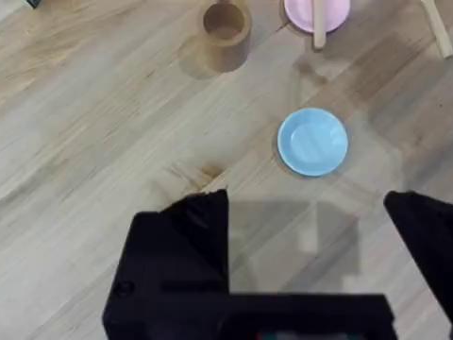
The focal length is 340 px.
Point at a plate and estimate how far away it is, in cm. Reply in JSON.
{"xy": [312, 136], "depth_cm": 39.6}
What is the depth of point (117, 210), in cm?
38.3
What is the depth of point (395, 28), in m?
0.42
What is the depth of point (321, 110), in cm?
39.2
